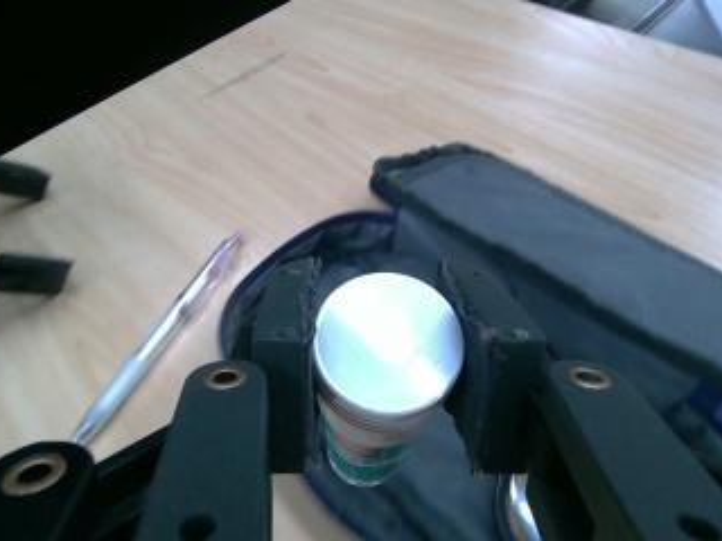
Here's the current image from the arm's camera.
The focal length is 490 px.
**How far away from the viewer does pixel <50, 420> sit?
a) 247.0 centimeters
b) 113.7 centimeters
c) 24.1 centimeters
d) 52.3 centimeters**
c

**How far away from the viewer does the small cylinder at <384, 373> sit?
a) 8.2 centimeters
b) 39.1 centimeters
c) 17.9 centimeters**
a

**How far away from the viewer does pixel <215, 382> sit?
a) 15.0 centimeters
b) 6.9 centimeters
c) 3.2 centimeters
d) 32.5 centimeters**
b

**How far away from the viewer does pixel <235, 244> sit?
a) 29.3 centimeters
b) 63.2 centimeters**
a

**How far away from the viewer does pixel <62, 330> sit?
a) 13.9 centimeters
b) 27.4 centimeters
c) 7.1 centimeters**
b

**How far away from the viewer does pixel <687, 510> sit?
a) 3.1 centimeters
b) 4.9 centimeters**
b

